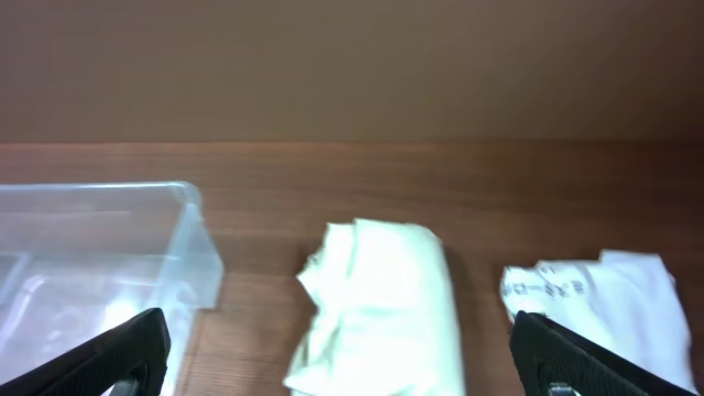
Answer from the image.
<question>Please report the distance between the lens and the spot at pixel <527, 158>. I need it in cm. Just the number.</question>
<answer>52.5</answer>
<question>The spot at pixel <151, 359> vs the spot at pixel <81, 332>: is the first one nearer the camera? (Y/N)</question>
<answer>Y</answer>
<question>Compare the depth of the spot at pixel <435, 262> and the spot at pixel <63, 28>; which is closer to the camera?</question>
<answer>spot at pixel <435, 262></answer>
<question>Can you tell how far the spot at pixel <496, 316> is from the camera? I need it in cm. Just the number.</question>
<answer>39.1</answer>
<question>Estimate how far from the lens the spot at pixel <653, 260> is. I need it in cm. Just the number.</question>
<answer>38.1</answer>
